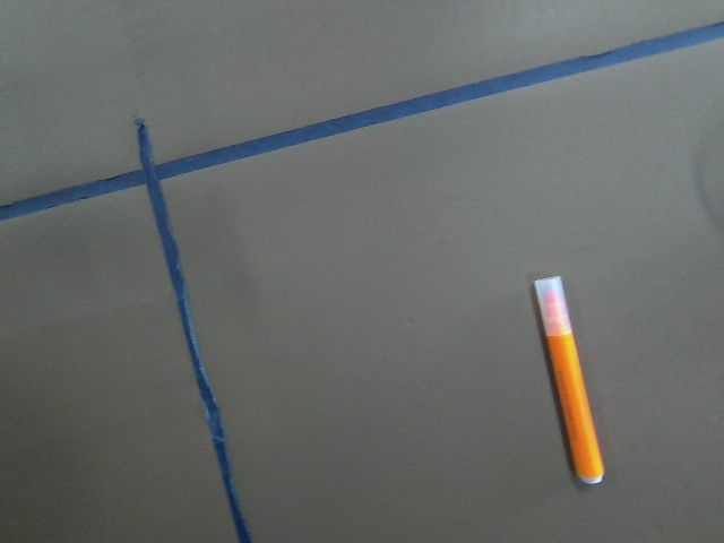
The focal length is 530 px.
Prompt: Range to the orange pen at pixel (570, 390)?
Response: About 331 mm.

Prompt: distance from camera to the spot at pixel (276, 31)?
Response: About 342 mm.

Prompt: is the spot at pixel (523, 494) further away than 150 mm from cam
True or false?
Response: True.

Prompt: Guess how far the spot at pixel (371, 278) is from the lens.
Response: About 343 mm.

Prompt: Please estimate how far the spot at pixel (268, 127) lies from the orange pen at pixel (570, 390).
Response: About 256 mm.

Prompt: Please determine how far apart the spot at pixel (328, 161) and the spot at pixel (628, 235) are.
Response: About 198 mm.

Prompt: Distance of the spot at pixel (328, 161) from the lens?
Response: About 342 mm.

